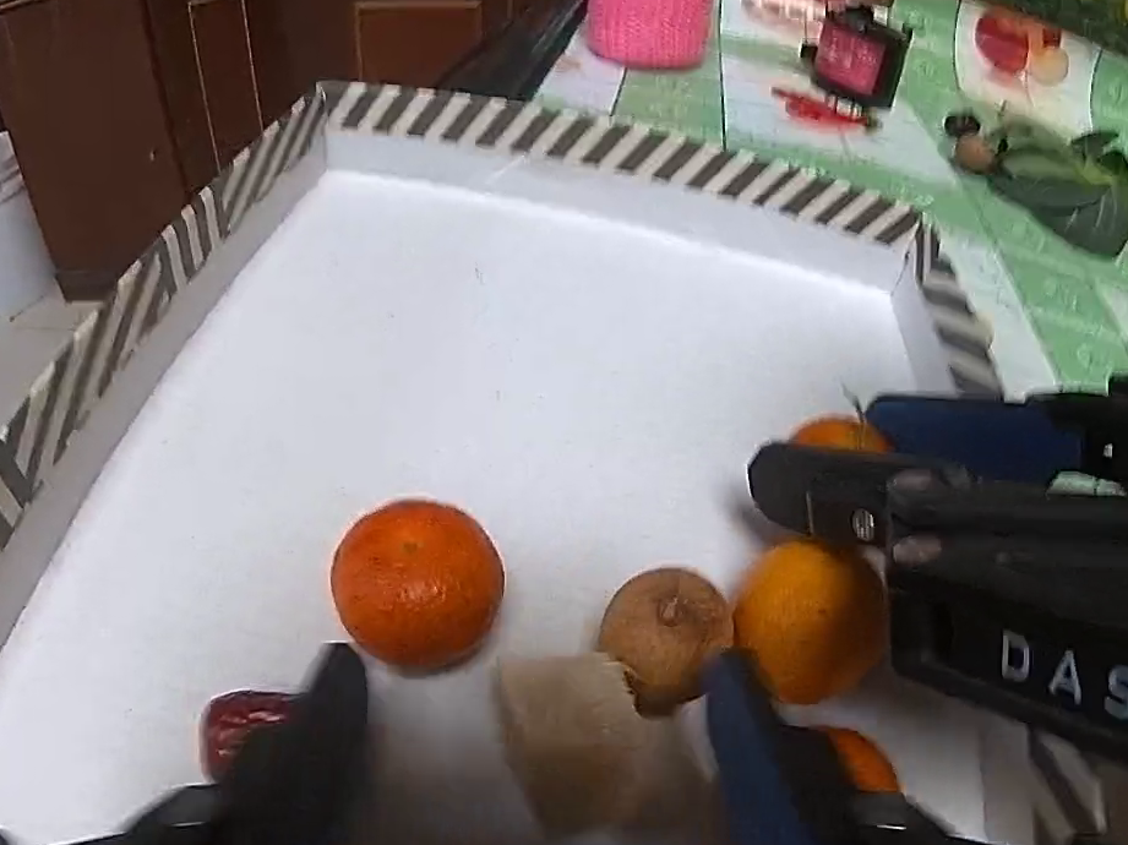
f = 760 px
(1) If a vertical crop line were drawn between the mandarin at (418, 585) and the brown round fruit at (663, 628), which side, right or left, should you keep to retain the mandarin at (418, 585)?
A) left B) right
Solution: A
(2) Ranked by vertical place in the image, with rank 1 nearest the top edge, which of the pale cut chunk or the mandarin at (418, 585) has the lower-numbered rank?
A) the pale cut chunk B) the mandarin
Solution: B
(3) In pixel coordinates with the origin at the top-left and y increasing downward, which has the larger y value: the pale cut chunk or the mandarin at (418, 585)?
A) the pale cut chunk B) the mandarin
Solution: A
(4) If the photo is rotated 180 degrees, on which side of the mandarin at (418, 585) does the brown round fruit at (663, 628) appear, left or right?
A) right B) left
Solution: B
